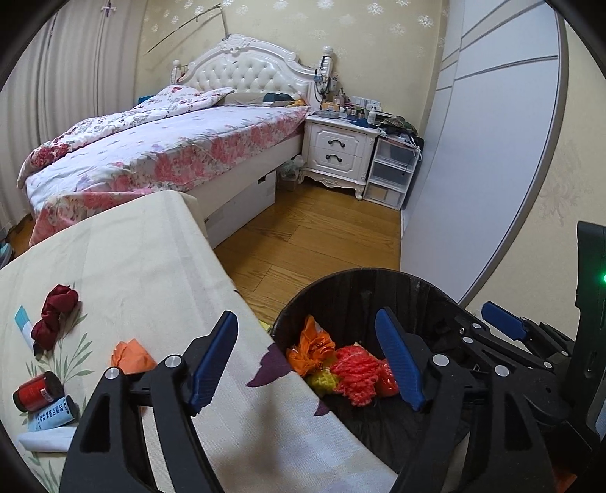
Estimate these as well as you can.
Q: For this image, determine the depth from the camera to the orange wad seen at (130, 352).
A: approximately 110 millimetres
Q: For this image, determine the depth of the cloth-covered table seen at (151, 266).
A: approximately 187 millimetres
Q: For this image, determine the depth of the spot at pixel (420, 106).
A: approximately 1456 millimetres
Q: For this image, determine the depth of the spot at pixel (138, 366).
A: approximately 107 millimetres
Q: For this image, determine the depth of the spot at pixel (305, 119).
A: approximately 1443 millimetres
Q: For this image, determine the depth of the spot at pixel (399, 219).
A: approximately 1601 millimetres
